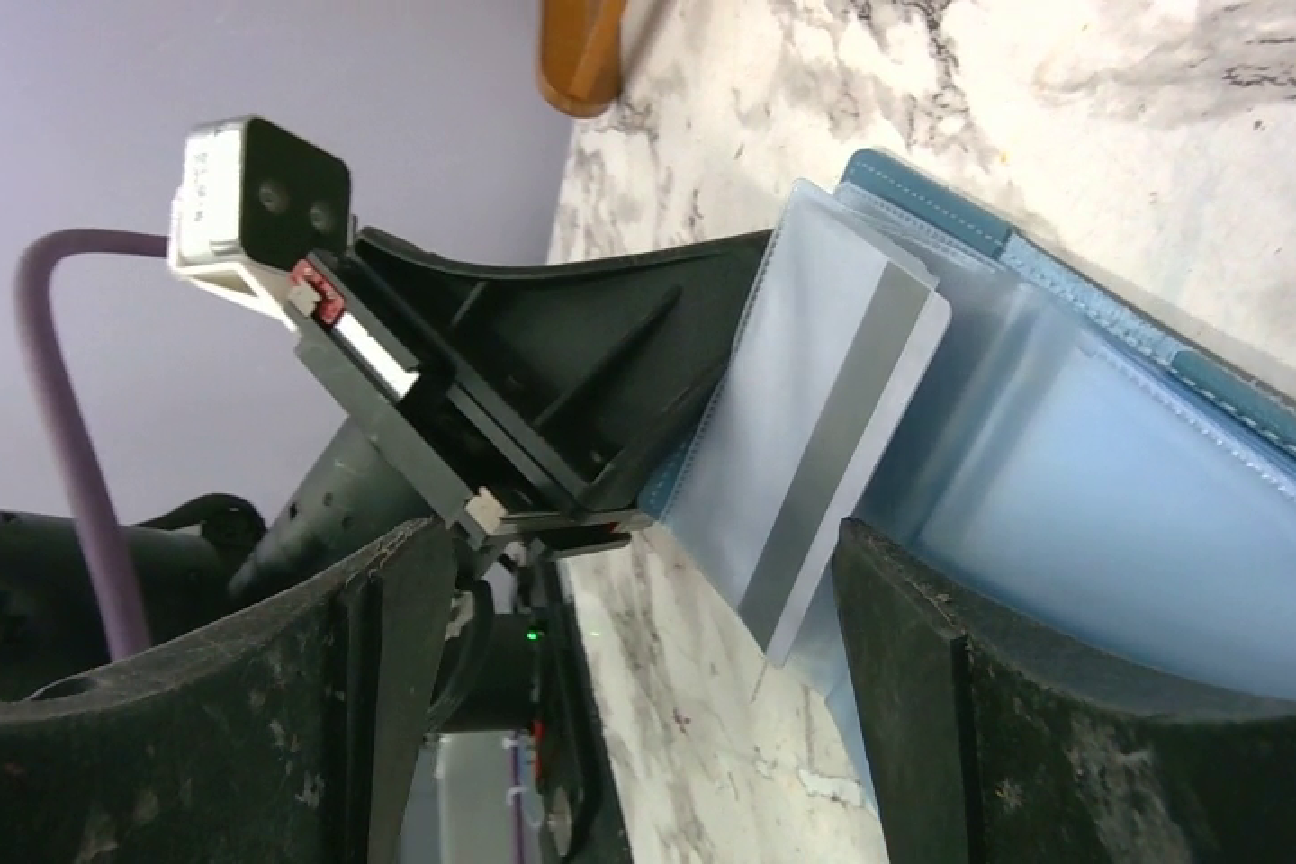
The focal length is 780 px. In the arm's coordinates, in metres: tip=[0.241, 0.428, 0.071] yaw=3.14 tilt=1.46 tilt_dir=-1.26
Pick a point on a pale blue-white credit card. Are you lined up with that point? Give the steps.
Pale blue-white credit card: pixel (836, 434)
Spot straight below the gripper: (782, 547)
Gap right in the image ≈ 0.021 m
Gap up in the image ≈ 0.017 m
Image right, in the arm's axes = (cos(yaw), sin(yaw)) = (cos(3.14), sin(3.14)) = (-1.000, 0.002)
Image up, in the arm's axes = (-sin(yaw), cos(yaw)) = (-0.002, -1.000)
Move = gap right × image right + gap up × image up = 0.021 × (-1.000, 0.002) + 0.017 × (-0.002, -1.000) = (-0.021, -0.017) m
New position = tip + move = (0.241, 0.428) + (-0.021, -0.017) = (0.220, 0.411) m
Distance to move = √((-0.021)² + (-0.017)²) = 0.027 m
Lined up (within 0.02 m)? 0.027 ≥ 0.02, so no
